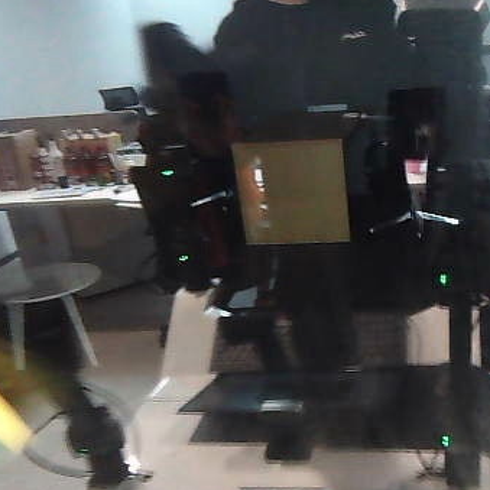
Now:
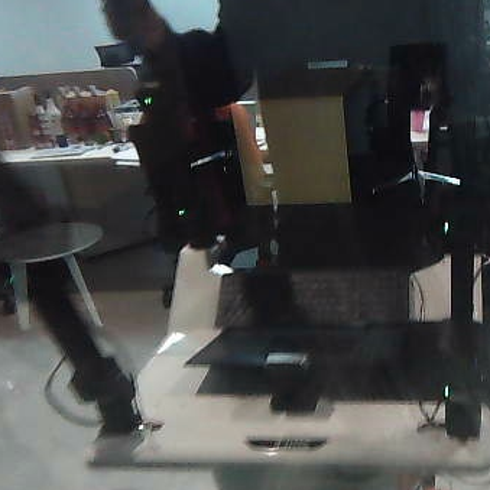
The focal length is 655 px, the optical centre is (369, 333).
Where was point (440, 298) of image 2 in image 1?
[438, 341]
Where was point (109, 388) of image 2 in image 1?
[99, 436]
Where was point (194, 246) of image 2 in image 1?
[189, 289]
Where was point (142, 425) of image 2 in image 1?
[132, 476]
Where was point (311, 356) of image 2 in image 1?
[306, 402]
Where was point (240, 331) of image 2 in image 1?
[235, 377]
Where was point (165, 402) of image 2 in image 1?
[156, 451]
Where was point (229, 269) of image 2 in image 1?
[225, 312]
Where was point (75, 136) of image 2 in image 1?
[77, 177]
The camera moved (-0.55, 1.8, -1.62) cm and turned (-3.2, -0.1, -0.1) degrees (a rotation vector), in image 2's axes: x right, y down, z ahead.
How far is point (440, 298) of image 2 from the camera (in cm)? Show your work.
Match in image 1: (438, 341)
Lens distortion: small
With the camera's turn undone = (438, 341) rotated by (3.2, 0.1, 0.1) degrees = (439, 305)
Disparity in y = 305 − 298 = 7 px, too small to triangulate
Depth by eye ≈ 148.1 cm
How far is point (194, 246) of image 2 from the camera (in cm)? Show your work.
Match in image 1: (189, 289)
Lens distortion: small
With the camera's turn undone = (189, 289) rotated by (3.2, 0.1, 0.1) degrees = (189, 252)
Disparity in y = 252 − 246 = 6 px, too small to triangulate
Depth by eye ≈ 164.1 cm
